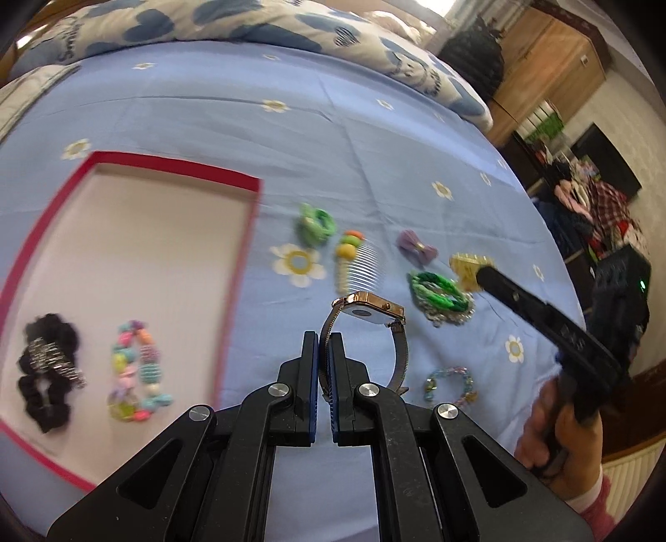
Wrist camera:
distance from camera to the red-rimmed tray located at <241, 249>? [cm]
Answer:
21.8 centimetres
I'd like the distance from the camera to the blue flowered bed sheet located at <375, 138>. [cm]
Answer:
41.5 centimetres
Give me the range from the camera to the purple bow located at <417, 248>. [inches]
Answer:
11.3 inches
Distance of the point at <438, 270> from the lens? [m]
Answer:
0.306 metres
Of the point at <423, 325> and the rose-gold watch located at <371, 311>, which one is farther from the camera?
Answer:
The point at <423, 325>
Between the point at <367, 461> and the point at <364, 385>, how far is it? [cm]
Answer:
13.7 centimetres
